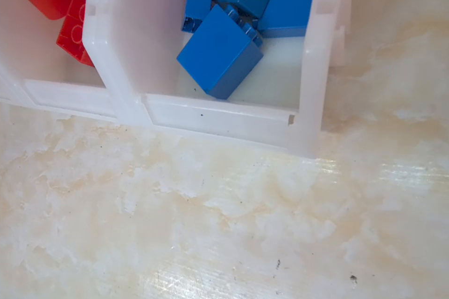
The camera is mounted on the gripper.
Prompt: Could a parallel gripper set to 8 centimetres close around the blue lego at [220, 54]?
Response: Yep

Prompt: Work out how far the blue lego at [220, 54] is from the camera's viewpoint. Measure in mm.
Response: 186 millimetres

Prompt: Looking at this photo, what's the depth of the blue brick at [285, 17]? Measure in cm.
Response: 18.3 centimetres

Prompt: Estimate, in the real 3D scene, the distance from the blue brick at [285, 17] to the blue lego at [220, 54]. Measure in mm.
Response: 42 millimetres

